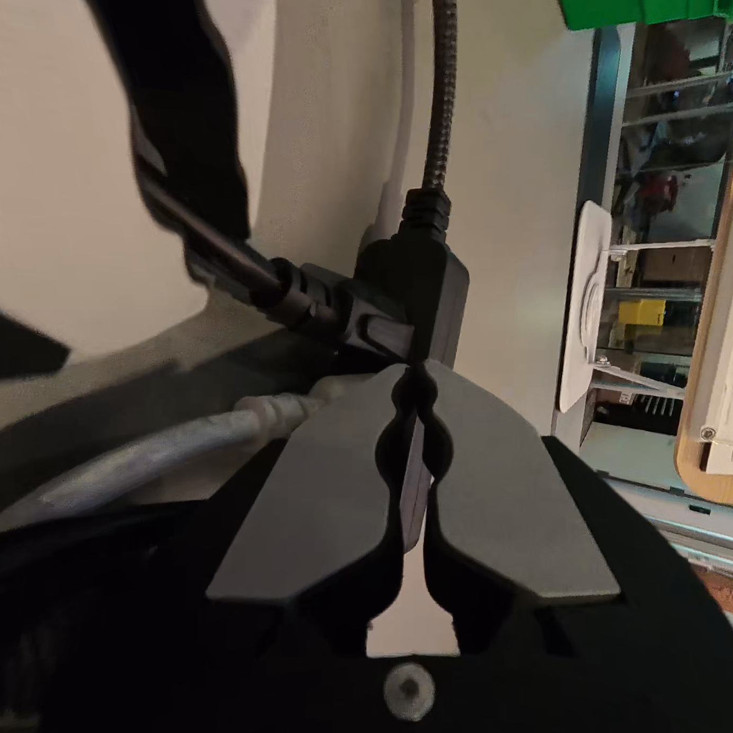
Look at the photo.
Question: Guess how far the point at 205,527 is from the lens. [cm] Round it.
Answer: 8 centimeters or so.

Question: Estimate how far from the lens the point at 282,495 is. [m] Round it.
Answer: Depth: 0.08 meters.

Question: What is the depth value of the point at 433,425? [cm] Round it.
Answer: Maybe 10 centimeters.

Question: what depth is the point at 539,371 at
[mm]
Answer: 381 millimeters.

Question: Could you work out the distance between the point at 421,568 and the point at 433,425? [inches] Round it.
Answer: It comes to 7 inches.

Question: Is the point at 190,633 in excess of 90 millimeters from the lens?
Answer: no

